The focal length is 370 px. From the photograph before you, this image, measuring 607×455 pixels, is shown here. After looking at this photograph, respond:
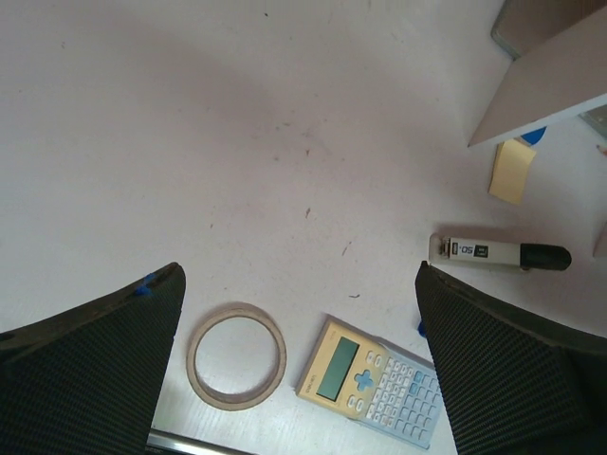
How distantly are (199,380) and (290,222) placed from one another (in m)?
0.171

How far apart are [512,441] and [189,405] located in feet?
1.026

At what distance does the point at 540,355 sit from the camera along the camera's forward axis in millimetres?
73

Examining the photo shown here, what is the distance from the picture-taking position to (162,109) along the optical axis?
34.7 cm

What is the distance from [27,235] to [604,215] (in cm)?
68.6

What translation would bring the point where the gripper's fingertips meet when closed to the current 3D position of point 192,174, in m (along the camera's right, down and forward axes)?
(-0.103, -0.067, 0.201)

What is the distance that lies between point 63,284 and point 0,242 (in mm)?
58

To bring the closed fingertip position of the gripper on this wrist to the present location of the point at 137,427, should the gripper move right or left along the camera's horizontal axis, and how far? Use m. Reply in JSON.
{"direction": "left", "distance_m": 0.047}

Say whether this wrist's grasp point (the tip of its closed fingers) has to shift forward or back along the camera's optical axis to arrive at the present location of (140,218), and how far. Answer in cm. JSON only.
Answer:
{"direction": "forward", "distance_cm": 18.4}

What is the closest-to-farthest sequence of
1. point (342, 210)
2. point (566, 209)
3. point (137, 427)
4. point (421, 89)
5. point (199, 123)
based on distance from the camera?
point (137, 427) → point (199, 123) → point (342, 210) → point (421, 89) → point (566, 209)

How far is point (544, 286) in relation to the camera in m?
0.474

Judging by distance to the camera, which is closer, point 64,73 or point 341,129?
point 64,73

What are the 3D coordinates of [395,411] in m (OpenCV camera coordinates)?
(0.094, 0.189, 0.378)

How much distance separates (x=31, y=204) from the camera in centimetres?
30.8

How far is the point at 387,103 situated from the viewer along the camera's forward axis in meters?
0.423

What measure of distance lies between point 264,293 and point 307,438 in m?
0.150

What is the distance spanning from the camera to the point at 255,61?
378mm

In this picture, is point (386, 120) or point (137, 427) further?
point (386, 120)

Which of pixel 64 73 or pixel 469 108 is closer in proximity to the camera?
pixel 64 73

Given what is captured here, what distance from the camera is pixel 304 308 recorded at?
37.4 cm

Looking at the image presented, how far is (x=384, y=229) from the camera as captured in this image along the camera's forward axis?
409 mm

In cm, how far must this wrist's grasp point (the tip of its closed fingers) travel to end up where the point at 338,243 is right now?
24.5

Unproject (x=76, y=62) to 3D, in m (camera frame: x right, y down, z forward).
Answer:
(-0.202, -0.147, 0.328)

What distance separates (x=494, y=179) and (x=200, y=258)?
1.180 feet

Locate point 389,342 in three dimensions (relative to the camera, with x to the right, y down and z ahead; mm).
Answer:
(92, 124, 400)

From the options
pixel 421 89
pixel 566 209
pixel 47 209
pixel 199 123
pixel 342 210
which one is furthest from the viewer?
pixel 566 209

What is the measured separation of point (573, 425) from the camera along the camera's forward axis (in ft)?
0.220
